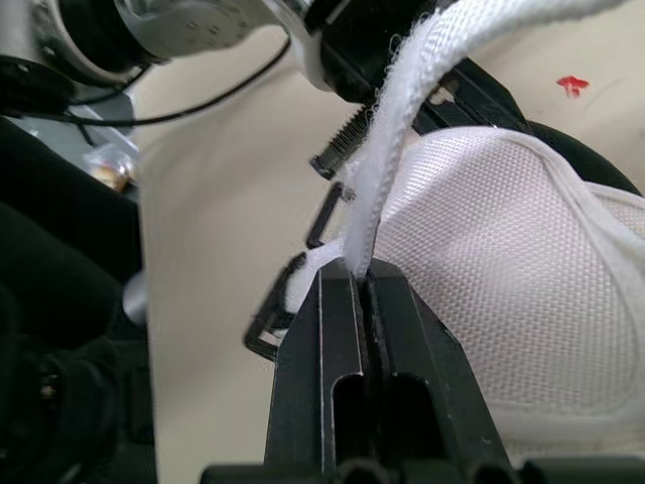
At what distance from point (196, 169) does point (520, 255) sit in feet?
0.795

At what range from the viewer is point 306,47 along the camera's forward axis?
5.75 inches

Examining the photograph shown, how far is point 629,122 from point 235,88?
25.4 centimetres

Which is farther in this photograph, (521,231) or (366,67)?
(366,67)

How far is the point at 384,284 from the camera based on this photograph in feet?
0.253

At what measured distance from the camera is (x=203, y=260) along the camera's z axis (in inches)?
9.52

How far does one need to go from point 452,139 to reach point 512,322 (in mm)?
55

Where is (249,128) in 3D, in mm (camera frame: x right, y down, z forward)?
(-54, -82, 282)

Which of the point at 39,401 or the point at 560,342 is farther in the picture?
the point at 39,401

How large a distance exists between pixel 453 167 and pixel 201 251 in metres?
0.178

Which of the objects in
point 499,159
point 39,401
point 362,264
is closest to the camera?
point 362,264

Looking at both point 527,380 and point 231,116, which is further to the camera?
point 231,116

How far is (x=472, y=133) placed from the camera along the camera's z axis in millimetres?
116

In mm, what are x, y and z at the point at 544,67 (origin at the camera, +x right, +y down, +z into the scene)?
(115, -92, 202)

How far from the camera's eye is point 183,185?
0.285 metres

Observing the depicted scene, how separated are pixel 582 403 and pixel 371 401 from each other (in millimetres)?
57

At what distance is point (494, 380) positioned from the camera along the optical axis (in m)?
0.088

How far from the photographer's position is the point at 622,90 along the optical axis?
17.9cm

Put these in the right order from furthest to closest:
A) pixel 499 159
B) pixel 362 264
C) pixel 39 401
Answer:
pixel 39 401
pixel 499 159
pixel 362 264

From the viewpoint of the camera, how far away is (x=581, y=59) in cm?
19.5

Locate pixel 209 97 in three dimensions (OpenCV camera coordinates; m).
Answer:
(-0.095, -0.120, 0.322)

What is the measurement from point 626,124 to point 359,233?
0.160 meters

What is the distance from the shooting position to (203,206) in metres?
0.265
